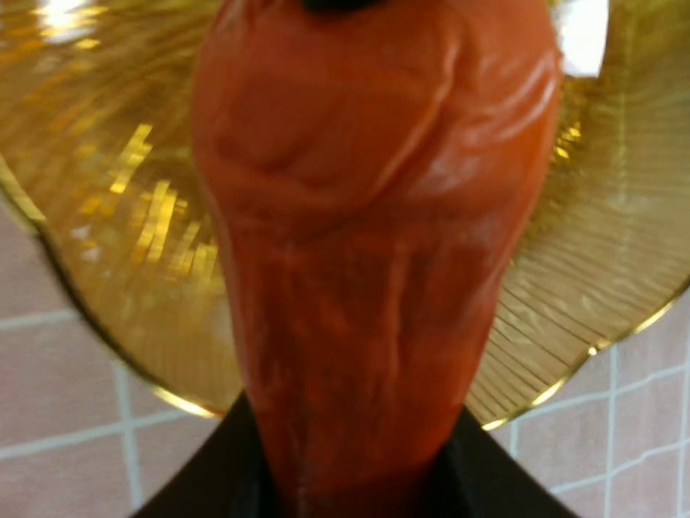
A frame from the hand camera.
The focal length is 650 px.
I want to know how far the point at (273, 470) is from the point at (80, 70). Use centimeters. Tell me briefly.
As the crow flies, the point at (273, 470) to the point at (80, 70) is 12.4 cm.
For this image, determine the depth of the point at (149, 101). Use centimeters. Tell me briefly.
In camera coordinates, the point at (149, 101) has a depth of 17.8 cm.
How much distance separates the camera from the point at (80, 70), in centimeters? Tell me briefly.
From the lens, the point at (80, 70) is about 17.0 cm away.
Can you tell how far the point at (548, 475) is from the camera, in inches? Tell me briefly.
The z-distance from the camera to the point at (548, 475) is 10.6 in.
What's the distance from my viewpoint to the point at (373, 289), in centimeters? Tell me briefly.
The point at (373, 289) sits 8.8 cm from the camera.
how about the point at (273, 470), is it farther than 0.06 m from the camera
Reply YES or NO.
YES.
